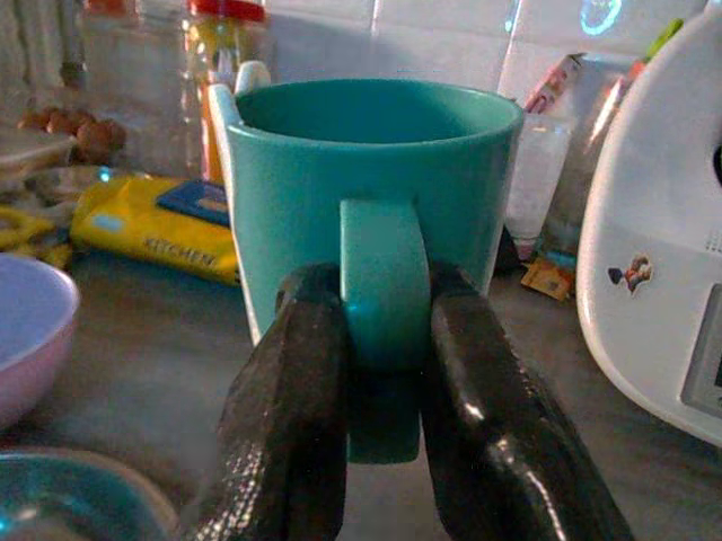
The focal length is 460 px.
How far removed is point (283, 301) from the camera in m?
0.078

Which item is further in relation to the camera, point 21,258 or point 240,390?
point 21,258

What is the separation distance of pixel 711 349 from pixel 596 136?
0.279m

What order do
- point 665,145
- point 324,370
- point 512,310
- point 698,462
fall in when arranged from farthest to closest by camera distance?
point 512,310 → point 665,145 → point 698,462 → point 324,370

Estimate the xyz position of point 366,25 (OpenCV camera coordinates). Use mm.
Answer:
(8, -318, 607)

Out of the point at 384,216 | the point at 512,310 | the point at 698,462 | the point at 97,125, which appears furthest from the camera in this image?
the point at 97,125

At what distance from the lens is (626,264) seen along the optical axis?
308 millimetres

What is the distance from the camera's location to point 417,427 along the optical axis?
3.24 inches

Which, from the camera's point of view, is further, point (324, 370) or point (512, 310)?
point (512, 310)

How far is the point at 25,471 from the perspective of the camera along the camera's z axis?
0.191m

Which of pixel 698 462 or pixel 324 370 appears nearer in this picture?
pixel 324 370

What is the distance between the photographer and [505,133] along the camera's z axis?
103mm

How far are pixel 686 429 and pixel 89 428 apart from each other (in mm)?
334

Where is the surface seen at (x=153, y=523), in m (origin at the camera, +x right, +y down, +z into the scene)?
(-0.078, 0.099, 0.172)

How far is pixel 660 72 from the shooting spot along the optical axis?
354mm

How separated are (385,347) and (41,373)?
0.704ft

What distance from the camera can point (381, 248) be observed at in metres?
0.079

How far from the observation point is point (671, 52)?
0.356m

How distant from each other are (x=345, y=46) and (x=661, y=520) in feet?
1.999

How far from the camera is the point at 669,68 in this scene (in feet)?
1.159

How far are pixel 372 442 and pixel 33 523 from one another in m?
0.184

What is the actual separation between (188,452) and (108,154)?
22.63 inches

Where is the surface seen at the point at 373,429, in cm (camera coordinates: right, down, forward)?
(0.3, 3.0, 8.3)
